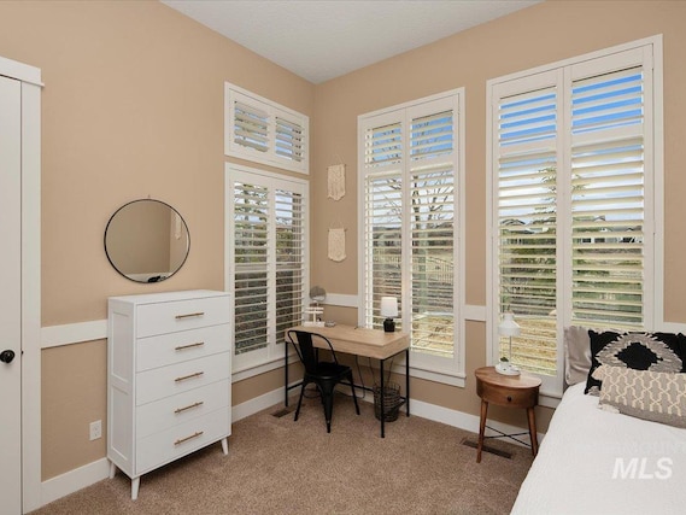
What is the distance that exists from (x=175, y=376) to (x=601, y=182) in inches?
122

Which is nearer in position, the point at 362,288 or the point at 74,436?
the point at 74,436

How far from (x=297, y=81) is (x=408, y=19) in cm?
133

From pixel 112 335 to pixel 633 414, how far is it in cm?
295

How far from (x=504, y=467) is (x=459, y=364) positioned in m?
0.80

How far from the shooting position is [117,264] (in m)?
2.48

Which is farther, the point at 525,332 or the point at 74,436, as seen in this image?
the point at 525,332

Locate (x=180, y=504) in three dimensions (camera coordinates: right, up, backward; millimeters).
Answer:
(-931, -1410, -2139)

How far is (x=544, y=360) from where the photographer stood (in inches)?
110

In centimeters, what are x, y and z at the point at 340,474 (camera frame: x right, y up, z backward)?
(-2, -141, -246)

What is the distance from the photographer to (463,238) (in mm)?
3129

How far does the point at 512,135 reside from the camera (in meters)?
2.93

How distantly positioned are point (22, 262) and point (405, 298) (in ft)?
8.99

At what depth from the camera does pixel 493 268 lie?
299cm

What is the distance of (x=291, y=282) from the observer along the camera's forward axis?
3804mm

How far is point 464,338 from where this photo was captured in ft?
10.3

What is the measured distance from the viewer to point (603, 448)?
5.17 ft

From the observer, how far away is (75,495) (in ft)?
7.30

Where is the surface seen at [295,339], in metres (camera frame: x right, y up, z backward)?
(-0.44, -0.76, -3.51)

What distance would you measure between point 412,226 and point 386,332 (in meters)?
0.97

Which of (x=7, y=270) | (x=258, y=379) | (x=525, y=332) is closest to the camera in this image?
(x=7, y=270)

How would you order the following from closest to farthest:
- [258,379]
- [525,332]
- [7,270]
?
[7,270] → [525,332] → [258,379]
